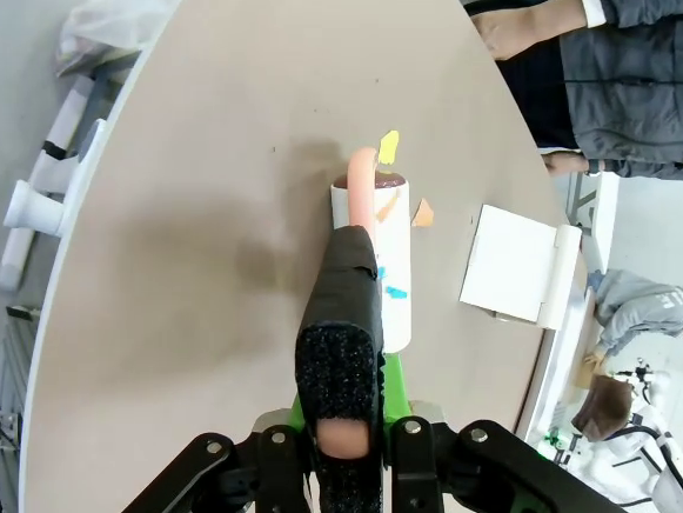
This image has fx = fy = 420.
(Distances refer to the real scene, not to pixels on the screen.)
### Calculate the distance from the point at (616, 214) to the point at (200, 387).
~442.6 cm

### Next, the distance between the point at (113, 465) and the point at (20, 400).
~72.2 cm

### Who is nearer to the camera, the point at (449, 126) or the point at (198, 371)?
the point at (198, 371)

